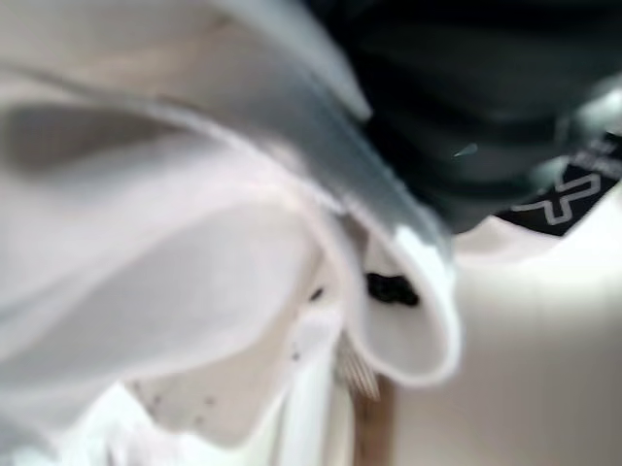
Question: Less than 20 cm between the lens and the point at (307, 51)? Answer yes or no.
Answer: Yes

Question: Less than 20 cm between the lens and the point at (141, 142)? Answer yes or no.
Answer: Yes

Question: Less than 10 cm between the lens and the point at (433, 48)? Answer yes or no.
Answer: Yes

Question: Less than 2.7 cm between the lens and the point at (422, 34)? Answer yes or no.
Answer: No

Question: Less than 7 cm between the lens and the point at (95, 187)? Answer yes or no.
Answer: No

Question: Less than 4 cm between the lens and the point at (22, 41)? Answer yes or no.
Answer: No

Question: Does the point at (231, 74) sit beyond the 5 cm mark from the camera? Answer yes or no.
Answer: Yes

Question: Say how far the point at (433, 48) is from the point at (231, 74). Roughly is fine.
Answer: Approximately 4 cm

